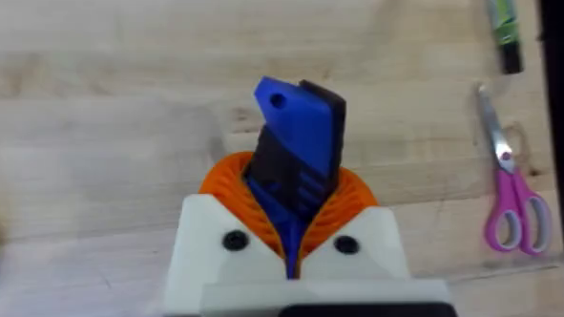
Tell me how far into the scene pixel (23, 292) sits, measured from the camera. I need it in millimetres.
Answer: 333 millimetres
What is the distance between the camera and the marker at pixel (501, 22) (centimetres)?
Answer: 40.6 centimetres
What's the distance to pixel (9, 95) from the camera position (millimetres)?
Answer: 344 millimetres
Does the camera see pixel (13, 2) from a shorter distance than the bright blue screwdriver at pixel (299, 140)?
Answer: no
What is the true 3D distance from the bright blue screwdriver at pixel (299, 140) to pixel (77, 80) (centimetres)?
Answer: 29.1 centimetres
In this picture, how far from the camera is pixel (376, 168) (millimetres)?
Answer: 388 millimetres
